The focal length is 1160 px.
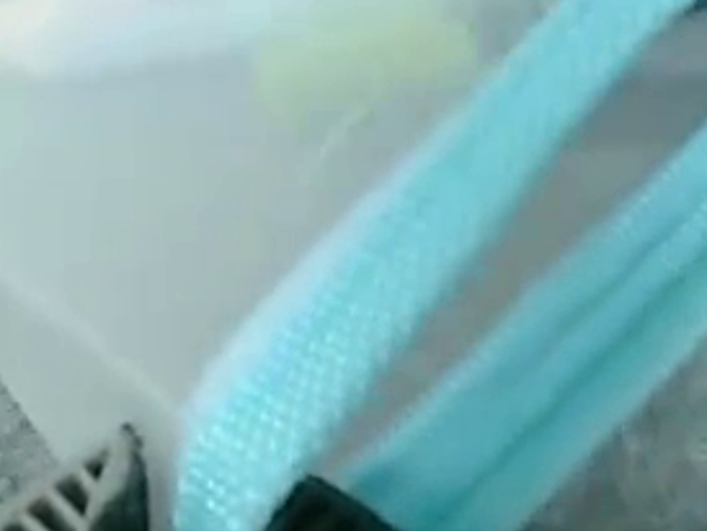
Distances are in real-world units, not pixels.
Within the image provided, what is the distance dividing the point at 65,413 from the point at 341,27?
88 millimetres

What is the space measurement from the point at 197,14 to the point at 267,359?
5.41 inches

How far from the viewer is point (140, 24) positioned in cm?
23.2

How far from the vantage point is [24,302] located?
20.5 cm

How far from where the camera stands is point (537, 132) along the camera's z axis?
11.7 centimetres

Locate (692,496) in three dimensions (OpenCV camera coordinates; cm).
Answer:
(5.3, 3.6, 18.7)

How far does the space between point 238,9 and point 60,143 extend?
0.044 meters

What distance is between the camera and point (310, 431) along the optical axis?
108 mm

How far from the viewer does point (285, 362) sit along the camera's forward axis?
10.8 centimetres

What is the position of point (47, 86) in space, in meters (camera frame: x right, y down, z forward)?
(-0.061, -0.036, 0.228)

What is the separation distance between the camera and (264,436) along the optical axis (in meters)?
0.107

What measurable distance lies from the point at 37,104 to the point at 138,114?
22 mm

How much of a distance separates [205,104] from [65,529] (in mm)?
124

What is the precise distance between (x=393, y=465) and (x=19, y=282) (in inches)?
4.05

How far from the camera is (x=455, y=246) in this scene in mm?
113

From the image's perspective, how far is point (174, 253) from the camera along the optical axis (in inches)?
7.92

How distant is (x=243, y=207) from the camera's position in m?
0.203

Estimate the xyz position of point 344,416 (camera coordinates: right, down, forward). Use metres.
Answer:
(-0.001, 0.014, 0.110)
